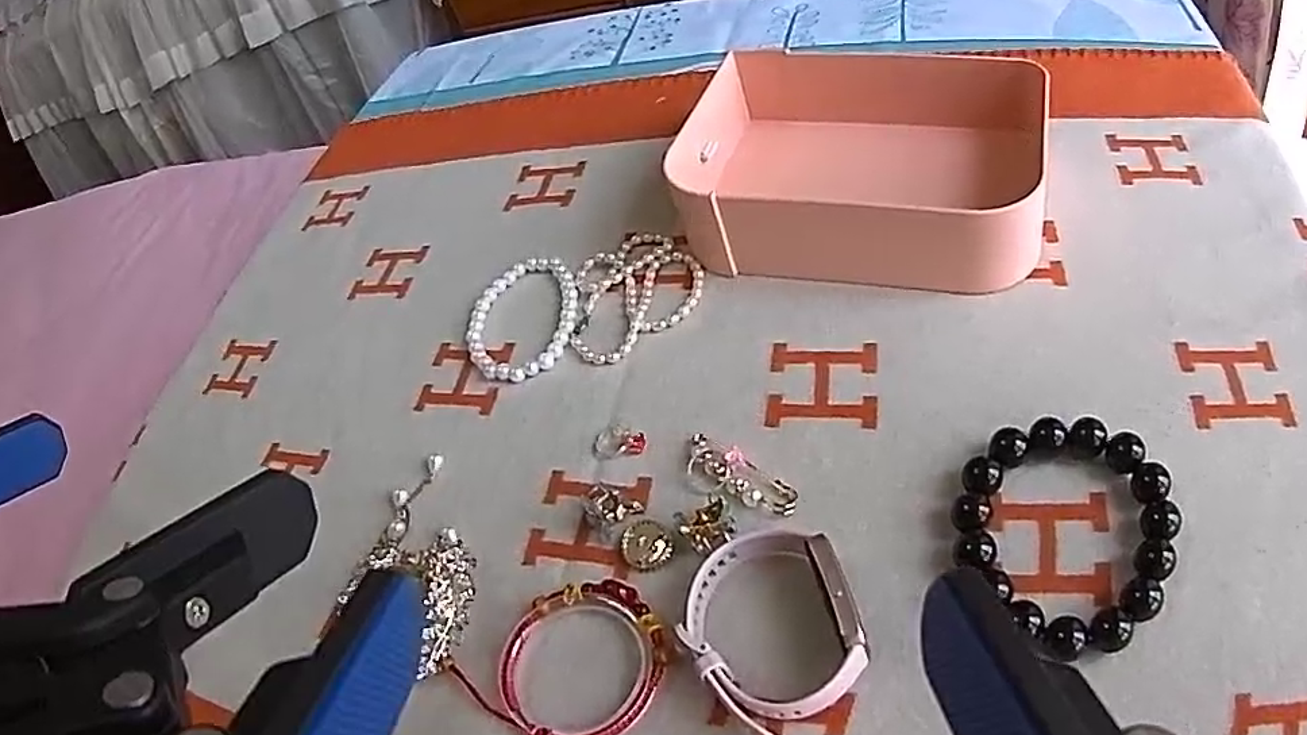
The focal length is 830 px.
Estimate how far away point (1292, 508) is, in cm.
23.6
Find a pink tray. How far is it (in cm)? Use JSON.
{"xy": [897, 169], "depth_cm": 41.0}
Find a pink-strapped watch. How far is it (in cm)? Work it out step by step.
Location: (806, 547)
Endpoints: (704, 681), (844, 573)
Apparent size = sqrt((844 - 704)**2 + (681 - 573)**2) = 177 px
Actual size ~ 5.7 cm
Depth = focal length * actual size / apparent size = 830 * 5.7 / 177 = 26.7 cm
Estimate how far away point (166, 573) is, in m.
0.108
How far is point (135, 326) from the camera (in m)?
0.787
